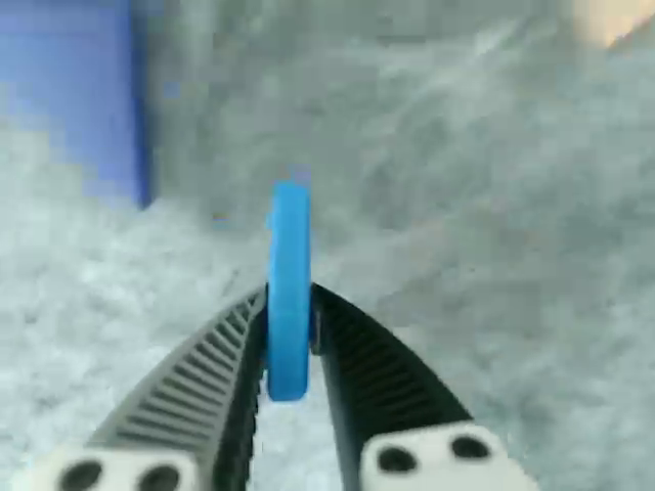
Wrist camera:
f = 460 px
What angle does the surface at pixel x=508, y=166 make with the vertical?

~90 degrees

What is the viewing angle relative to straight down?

~27 degrees

